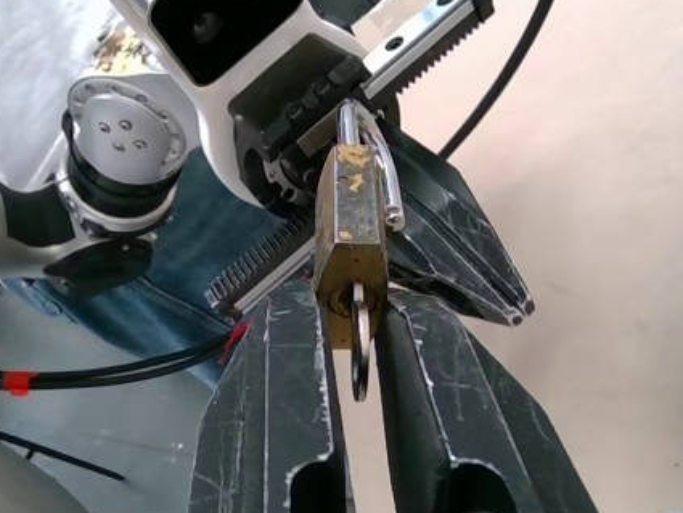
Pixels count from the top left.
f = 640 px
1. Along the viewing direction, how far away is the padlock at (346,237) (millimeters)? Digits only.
86
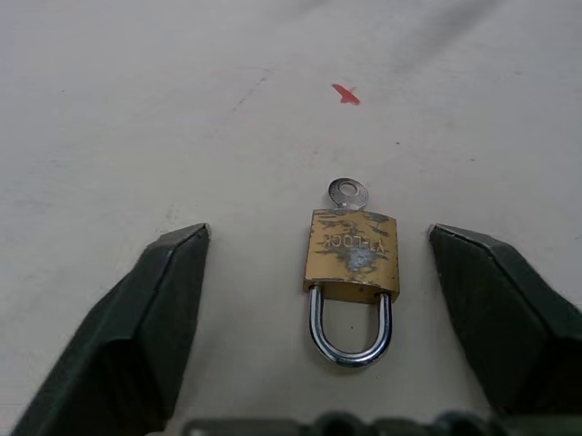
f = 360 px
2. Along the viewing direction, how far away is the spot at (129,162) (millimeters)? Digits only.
121
